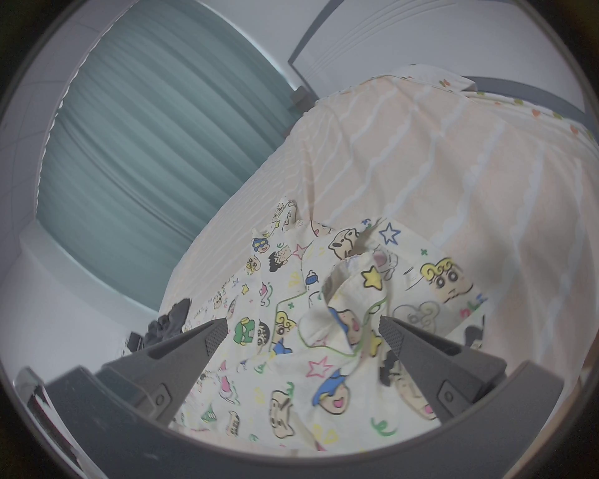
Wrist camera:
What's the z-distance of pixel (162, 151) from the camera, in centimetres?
105.8
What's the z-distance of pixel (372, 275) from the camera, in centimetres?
14.4
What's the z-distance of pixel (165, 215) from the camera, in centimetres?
136.1
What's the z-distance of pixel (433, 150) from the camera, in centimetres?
16.6
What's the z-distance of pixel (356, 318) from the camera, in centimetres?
12.8
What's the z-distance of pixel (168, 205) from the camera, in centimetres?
133.0
